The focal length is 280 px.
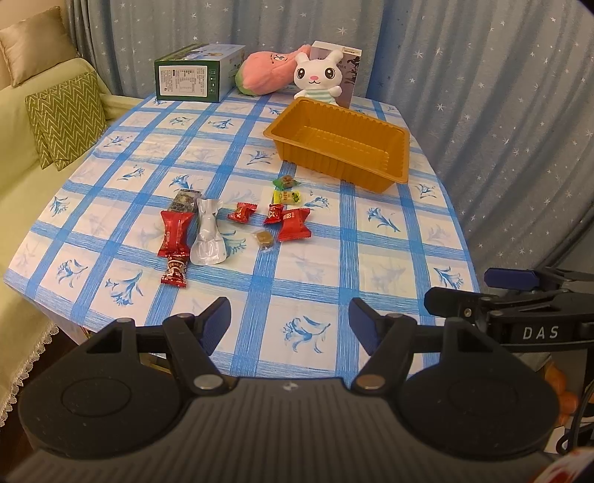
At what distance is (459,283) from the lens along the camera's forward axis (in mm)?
389

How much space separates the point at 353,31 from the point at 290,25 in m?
0.249

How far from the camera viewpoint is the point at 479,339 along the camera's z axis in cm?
6.9

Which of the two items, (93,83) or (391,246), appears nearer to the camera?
(391,246)

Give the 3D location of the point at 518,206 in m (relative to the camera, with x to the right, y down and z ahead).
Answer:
(1.005, -0.125, 0.910)

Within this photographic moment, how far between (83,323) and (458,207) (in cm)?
127.4

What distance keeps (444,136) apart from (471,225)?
1.539 ft

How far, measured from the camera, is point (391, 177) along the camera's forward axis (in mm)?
444

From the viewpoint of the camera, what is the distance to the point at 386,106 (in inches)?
33.01

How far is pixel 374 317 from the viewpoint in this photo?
0.103 m

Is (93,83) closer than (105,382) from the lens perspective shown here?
No

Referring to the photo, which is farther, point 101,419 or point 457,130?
point 457,130

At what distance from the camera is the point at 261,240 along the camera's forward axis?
15.39 inches

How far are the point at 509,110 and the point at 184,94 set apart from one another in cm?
107.2

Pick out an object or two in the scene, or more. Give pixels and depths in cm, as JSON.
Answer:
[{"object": "orange tray", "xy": [399, 156], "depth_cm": 52.0}]

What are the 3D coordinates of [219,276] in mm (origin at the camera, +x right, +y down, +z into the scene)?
(-93, 55, 356)

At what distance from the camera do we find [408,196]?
1.703 feet

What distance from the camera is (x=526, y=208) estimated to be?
2.895 ft
